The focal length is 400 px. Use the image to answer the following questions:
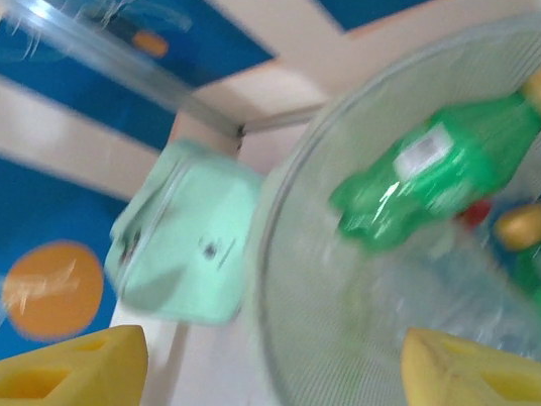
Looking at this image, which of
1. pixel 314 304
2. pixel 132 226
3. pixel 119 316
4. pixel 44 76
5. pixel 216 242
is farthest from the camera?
pixel 119 316

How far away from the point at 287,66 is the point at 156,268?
0.38 m

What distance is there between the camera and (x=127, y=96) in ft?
2.48

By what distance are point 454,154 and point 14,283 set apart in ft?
2.20

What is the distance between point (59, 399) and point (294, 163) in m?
0.24

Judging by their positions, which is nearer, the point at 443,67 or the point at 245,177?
the point at 443,67

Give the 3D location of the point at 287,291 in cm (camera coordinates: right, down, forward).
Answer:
(1.2, 6.6, 29.4)

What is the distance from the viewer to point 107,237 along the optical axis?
0.73m

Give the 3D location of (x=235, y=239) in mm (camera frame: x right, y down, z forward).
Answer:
(-54, 57, 620)

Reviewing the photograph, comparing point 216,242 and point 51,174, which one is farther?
point 51,174

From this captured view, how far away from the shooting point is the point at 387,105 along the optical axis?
266 millimetres

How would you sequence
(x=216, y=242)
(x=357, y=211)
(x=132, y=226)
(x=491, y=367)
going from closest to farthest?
(x=491, y=367)
(x=357, y=211)
(x=132, y=226)
(x=216, y=242)

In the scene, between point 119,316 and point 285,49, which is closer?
point 285,49

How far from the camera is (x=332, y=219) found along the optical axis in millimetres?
326

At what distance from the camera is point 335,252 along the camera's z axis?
0.34m

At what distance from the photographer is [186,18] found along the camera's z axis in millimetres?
592

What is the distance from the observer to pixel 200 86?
78.8cm

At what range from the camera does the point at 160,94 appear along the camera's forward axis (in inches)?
31.00

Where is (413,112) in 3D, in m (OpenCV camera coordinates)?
(0.096, -0.061, 0.267)

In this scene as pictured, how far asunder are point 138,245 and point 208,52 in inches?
13.59

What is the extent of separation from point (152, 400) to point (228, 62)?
67.0cm

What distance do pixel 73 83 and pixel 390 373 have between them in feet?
2.21

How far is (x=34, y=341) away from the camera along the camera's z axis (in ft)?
2.11
